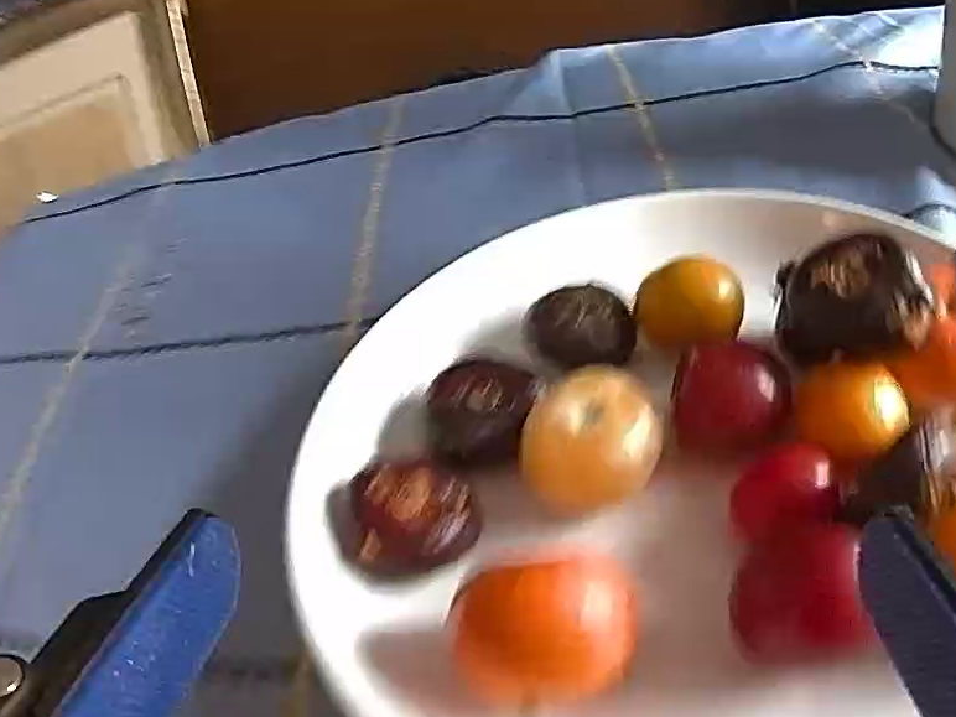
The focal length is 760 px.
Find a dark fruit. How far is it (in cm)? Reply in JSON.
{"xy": [581, 326], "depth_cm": 26.6}
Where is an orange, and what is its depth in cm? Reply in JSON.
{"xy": [546, 628], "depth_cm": 15.9}
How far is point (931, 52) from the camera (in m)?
0.468
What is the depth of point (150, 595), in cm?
8.2
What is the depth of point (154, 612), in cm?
8.2
